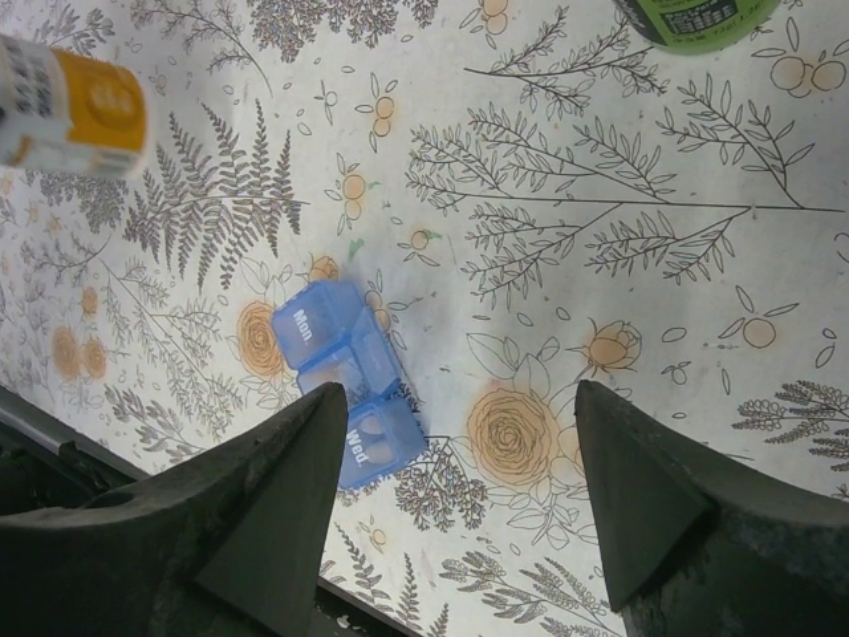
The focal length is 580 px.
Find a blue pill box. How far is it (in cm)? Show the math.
Position in the image: (334, 345)
Endpoints: (308, 286), (390, 473)
Size in the image = sqrt((390 - 308)^2 + (473 - 286)^2) = 204 px
Actual size: about 8.6 cm
Distance from the camera = focal length * actual size / size in the image = 580 * 8.6 / 204 = 24.5 cm
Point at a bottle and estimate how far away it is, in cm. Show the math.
Position in the image: (72, 126)
Endpoints: (0, 164), (33, 42)
Size in the image = sqrt((33 - 0)^2 + (164 - 42)^2) = 126 px
Actual size: about 4.8 cm
Distance from the camera = focal length * actual size / size in the image = 580 * 4.8 / 126 = 22.1 cm
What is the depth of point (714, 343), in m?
0.185
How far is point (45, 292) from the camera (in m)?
0.419
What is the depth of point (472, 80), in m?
0.220
